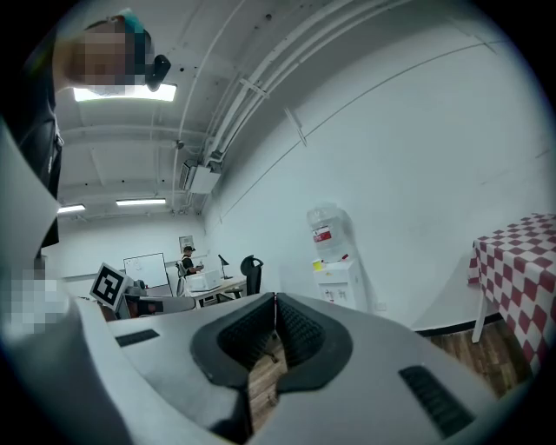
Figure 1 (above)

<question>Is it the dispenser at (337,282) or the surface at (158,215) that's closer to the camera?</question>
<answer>The dispenser at (337,282)</answer>
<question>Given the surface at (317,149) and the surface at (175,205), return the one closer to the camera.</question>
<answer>The surface at (317,149)</answer>
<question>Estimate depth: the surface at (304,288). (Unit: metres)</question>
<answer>About 1.43 metres</answer>
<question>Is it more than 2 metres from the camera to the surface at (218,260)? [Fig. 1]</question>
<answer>Yes</answer>
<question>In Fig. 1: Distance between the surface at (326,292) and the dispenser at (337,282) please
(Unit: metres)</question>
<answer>About 0.15 metres</answer>
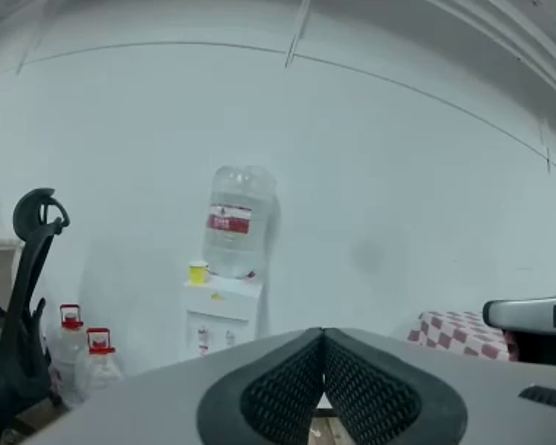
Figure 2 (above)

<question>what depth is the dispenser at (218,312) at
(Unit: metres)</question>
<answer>About 0.80 metres</answer>
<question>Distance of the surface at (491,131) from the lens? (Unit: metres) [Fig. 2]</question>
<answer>About 1.12 metres</answer>
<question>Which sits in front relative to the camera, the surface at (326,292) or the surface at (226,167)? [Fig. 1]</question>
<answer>The surface at (326,292)</answer>
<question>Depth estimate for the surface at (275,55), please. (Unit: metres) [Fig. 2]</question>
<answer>About 1.15 metres</answer>
